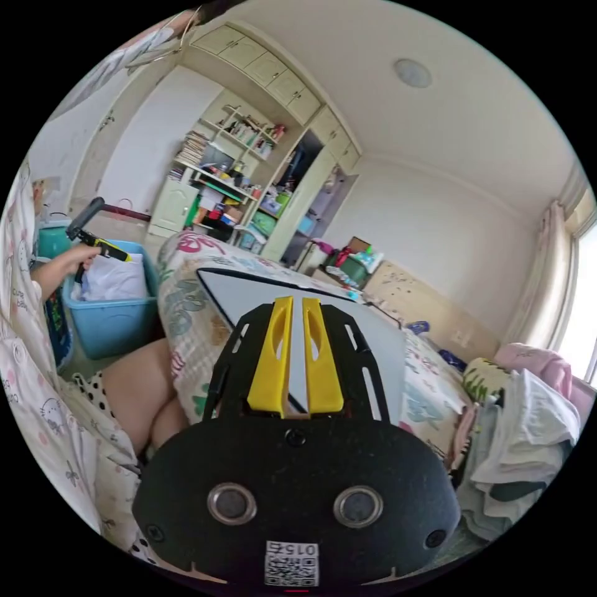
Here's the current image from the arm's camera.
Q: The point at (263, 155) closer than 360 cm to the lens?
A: Yes.
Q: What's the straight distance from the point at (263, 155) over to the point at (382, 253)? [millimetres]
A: 2473 mm.
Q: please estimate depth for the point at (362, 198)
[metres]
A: 2.66 m.
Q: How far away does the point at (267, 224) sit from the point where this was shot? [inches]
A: 101 in.
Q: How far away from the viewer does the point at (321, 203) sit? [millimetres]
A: 3054 mm.
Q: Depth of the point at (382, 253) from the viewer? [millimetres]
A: 2503 mm.
